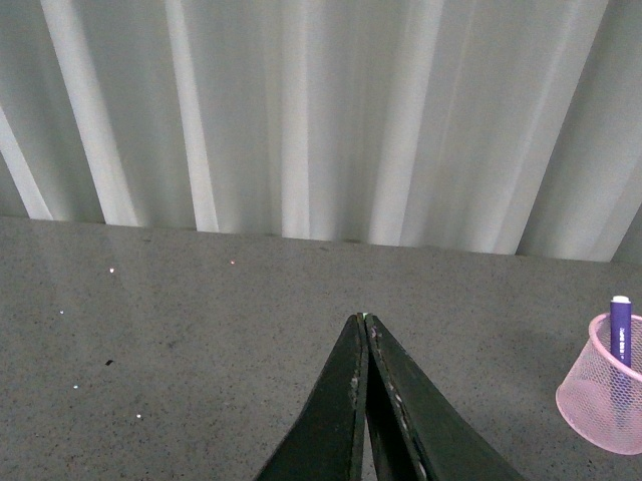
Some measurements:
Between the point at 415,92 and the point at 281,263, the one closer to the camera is the point at 415,92.
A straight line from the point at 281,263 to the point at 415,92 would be 29.9 cm long.
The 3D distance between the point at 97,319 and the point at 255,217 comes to 29.0 cm.
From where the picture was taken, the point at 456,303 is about 53.4 cm away.
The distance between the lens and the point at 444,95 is 53.0 cm.
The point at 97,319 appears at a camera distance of 47.8 cm.
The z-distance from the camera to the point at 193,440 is 34.9 cm.
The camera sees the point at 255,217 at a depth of 68.1 cm.
